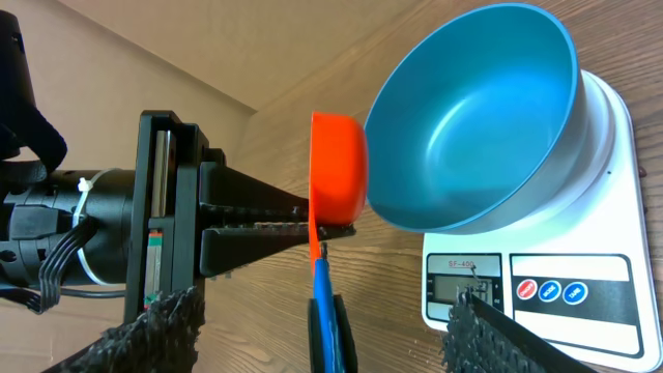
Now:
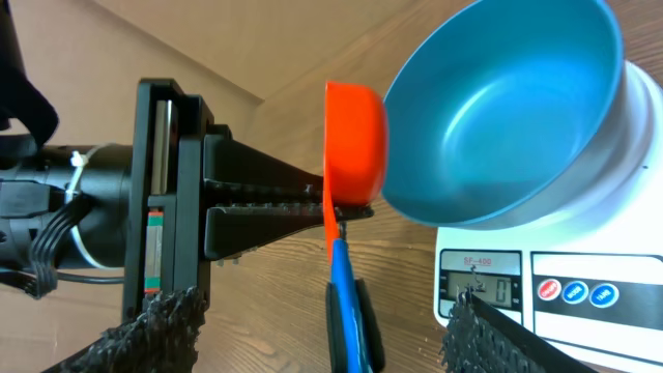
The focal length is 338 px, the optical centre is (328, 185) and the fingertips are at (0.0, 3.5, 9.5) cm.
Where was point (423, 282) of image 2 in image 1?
[411, 286]
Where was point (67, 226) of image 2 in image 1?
[75, 247]
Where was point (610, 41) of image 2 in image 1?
[568, 54]
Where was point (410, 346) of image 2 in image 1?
[401, 348]
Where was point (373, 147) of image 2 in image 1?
[354, 172]
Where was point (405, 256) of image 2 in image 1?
[395, 261]
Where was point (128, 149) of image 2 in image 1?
[130, 174]
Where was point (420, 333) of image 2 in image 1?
[409, 335]
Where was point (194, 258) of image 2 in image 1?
[190, 275]
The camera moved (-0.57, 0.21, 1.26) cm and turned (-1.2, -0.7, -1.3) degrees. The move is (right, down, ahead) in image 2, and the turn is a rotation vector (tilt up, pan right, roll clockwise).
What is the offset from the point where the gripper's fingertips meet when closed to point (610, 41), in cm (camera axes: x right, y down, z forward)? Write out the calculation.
Match in image 1: (568, 54)
Lens distortion: small
Corrected for the turn = (568, 54) rotated by (1.2, 0.7, 1.3) degrees = (579, 50)
Parallax in x = 579 - 610 = -31 px
Pixels from centre = 579 - 328 = 251 px
Depth = (focal length × move right - pixels from centre × move ahead) / parallax = (338 × (-0.57) - 251 × 1.26) / (-31) = (-192.66 - 316.26) / (-31) = -508.92 / (-31) = 16.4 cm
Right of the camera ≈ 13.9 cm
Down from the camera ≈ -7.0 cm
From the fingertips = (right, down, depth) - fingertips = (13.9, -7.0, 16.4) - (0.0, 3.5, 9.5) = (13.9, -10.5, 6.9) cm
Between the fingers? no
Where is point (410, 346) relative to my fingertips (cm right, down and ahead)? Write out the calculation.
Match in image 1: (401, 348)
Lens distortion: small
Corrected for the turn = (401, 348) rotated by (1.2, 0.7, 1.3) degrees = (401, 341)
Parallax in x = 401 - 410 = -9 px, too small to triangulate
Depth ≈ 30.5 cm
Right of the camera ≈ 7.5 cm
Down from the camera ≈ 14.7 cm
From the fingertips = (right, down, depth) - fingertips = (7.5, 14.7, 30.5) - (0.0, 3.5, 9.5) = (7.5, 11.2, 21.0) cm
Between the fingers? no
